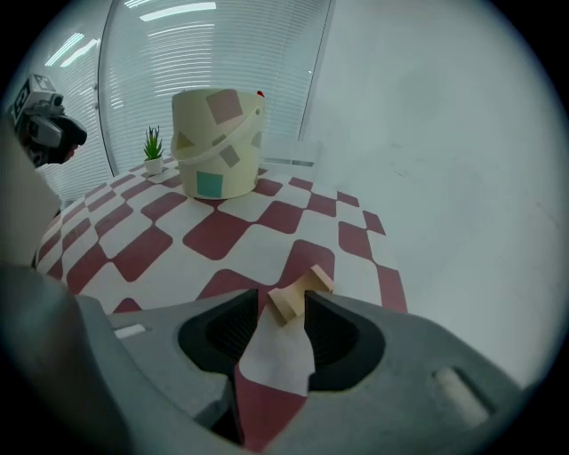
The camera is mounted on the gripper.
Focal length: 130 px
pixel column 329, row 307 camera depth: 6.9 cm
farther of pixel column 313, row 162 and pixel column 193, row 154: Pixel column 313, row 162
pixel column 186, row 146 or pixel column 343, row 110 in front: Pixel column 186, row 146
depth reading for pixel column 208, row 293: 11.7 cm
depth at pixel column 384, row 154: 44.6 cm
